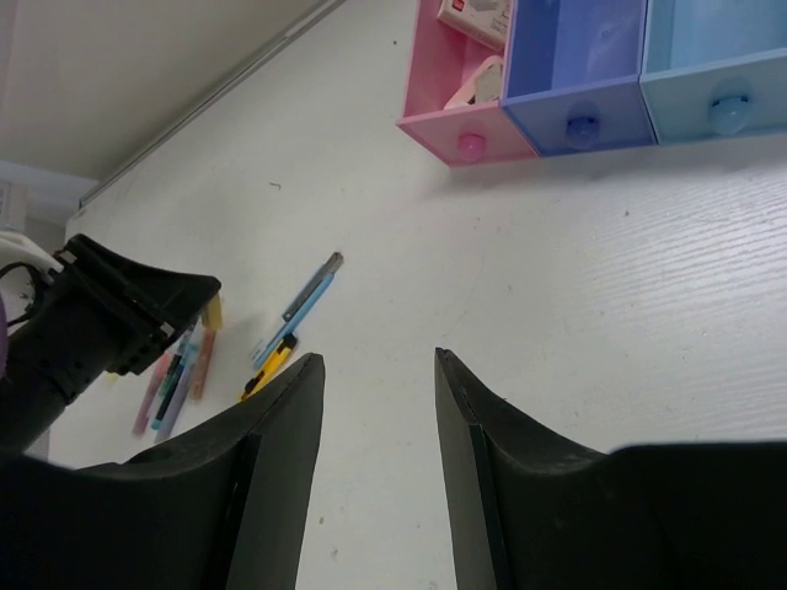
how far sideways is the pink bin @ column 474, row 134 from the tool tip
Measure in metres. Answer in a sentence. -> Seen from the wrist camera, the pink bin @ column 474, row 134 is offset from the fingertips by 0.058 metres to the right.
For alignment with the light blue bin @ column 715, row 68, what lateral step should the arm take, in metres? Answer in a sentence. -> Seen from the wrist camera, the light blue bin @ column 715, row 68 is offset from the fingertips by 0.153 metres to the right.
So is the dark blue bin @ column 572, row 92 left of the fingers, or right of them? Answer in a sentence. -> The dark blue bin @ column 572, row 92 is positioned to the gripper's right.
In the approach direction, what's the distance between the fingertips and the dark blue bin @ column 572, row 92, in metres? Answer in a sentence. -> The forward distance from the fingertips along the approach axis to the dark blue bin @ column 572, row 92 is 0.169 metres.
